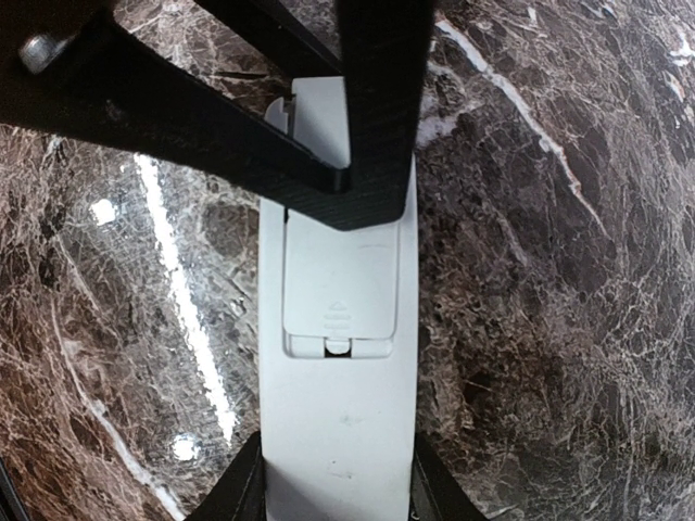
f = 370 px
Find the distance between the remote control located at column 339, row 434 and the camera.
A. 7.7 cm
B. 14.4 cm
A.
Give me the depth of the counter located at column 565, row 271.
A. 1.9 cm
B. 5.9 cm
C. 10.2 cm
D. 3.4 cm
C.
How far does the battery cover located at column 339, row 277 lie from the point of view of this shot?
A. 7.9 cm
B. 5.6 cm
A.
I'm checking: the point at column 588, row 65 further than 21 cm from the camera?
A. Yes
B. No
B.
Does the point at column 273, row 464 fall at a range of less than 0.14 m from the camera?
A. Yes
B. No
A.
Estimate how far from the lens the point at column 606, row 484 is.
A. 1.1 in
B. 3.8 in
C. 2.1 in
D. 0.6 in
B.
